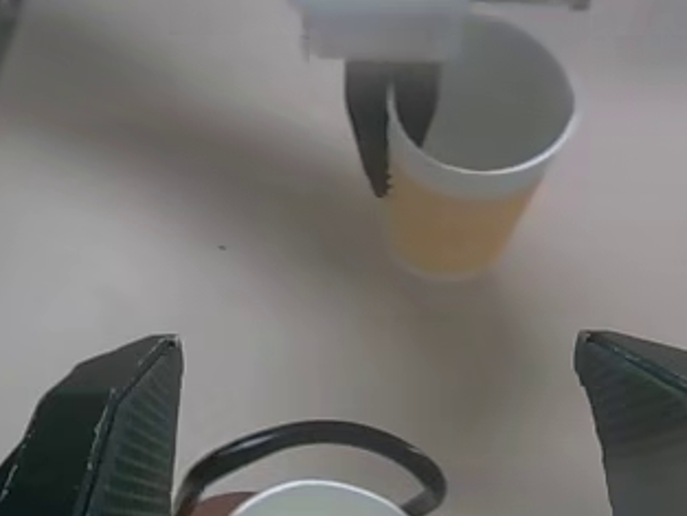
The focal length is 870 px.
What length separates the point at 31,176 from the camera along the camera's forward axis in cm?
36.4

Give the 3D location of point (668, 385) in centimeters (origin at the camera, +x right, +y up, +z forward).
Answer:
(3.0, -1.2, 8.2)

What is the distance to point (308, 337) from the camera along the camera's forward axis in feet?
1.175

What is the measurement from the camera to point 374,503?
0.244 meters

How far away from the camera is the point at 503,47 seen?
1.021 feet

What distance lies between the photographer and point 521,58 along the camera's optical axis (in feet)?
1.021

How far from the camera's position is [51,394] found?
0.254 ft

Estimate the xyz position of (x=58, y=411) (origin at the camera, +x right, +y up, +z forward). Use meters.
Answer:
(-0.025, -0.014, 0.075)

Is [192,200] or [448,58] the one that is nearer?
[448,58]

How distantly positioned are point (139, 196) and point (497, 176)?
159 millimetres

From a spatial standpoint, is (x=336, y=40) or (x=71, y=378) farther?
(x=336, y=40)

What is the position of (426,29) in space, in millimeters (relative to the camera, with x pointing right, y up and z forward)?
(20, 54, 209)

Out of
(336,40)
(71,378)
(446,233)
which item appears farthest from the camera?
(446,233)

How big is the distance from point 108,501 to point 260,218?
31.2 centimetres

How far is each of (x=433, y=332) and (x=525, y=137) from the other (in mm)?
95

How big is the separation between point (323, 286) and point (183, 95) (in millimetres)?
114

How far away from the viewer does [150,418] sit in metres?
0.085

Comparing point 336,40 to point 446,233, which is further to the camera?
point 446,233

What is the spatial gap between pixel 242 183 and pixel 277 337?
0.245 feet

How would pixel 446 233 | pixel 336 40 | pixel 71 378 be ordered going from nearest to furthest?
pixel 71 378 → pixel 336 40 → pixel 446 233

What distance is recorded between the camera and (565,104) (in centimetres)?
30.3

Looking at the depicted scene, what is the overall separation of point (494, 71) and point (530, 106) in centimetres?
1.8

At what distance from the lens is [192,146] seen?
0.389m
